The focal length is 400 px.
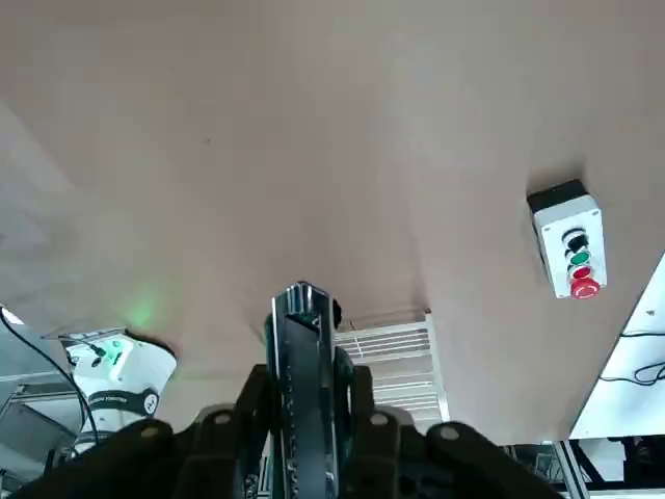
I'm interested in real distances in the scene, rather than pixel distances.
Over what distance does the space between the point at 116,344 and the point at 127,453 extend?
2.701ft

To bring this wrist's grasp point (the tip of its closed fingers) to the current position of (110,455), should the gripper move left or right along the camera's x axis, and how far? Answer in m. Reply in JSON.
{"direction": "left", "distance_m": 0.043}

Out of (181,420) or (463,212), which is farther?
(181,420)

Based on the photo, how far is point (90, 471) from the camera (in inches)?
3.44

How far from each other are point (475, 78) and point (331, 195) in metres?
0.230

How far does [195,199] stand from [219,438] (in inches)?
20.42

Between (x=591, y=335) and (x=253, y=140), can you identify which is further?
(x=591, y=335)

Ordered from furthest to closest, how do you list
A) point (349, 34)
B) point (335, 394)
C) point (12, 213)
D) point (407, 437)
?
1. point (12, 213)
2. point (349, 34)
3. point (335, 394)
4. point (407, 437)

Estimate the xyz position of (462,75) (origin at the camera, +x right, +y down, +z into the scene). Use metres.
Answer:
(0.142, -0.199, 0.443)

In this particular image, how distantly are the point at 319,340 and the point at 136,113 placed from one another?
1.505 ft

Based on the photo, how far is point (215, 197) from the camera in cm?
57.0

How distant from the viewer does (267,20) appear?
1.334 ft

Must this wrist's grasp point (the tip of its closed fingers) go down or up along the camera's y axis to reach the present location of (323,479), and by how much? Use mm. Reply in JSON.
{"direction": "down", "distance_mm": 24}

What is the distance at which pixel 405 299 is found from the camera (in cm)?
73.1

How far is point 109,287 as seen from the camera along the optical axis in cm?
71.6

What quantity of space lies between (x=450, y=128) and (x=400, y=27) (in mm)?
134

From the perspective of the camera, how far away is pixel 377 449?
0.305 ft

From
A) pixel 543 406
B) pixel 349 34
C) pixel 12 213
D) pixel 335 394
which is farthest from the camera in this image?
pixel 543 406

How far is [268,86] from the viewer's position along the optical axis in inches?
17.94

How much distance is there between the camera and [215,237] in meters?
0.627

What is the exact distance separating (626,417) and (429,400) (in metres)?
0.568

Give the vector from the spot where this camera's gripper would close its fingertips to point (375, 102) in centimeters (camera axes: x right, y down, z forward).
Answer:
(5.6, -22.8, 31.1)

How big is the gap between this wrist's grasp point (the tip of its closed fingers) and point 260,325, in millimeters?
659

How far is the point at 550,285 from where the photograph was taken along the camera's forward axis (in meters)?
0.696

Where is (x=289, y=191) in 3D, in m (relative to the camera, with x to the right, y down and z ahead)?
(-0.062, -0.088, 0.562)

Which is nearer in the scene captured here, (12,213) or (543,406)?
(12,213)

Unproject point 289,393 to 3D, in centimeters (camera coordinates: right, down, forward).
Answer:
(-1.5, 4.7, 13.8)
